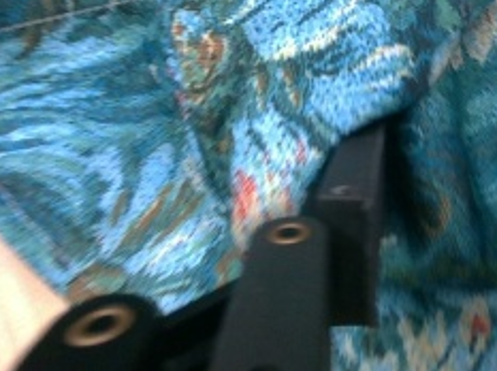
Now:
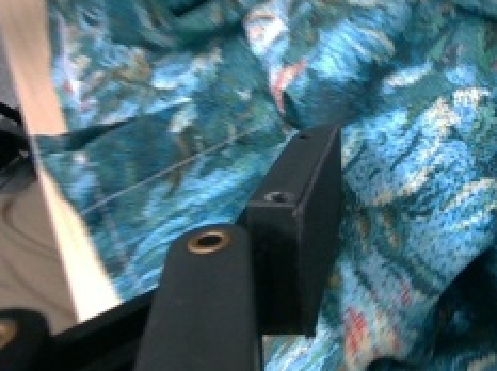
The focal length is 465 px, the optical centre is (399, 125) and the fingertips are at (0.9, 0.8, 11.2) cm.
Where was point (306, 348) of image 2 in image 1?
[186, 237]
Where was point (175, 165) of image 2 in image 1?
[34, 21]
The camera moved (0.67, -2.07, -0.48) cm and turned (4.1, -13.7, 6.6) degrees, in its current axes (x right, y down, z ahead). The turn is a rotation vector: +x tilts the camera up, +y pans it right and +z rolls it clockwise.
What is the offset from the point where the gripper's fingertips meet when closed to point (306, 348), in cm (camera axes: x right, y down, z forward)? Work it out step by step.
Same point in image 1: (186, 237)
Lens distortion: small
Without the rotation = (186, 237) rotated by (-4.1, 13.7, -6.6) degrees = (321, 280)
Shift in y = 280 − 348 = -68 px
Pixels from centre = 280 − 125 = 155 px
Depth = (focal length × move down − pixels from centre × move ahead) / shift = (465 × (-2.07) − 155 × (-0.48)) / (-68) = (-962.55 − (-74.4)) / (-68) = -888.15 / (-68) = 13.1 cm
Right of the camera = (x − centre x) × depth / focal length = (306 − 399) × 13.1 / 465 = -2.6 cm
Down from the camera = (y − centre y) × depth / focal length = (348 − 125) × 13.1 / 465 = 6.3 cm
Offset = (right, down, depth) − fingertips = (-2.6, 6.3, 13.1) − (0.9, 0.8, 11.2) = (-3.5, 5.5, 1.9) cm
Would closing now pinch that exact spot? no
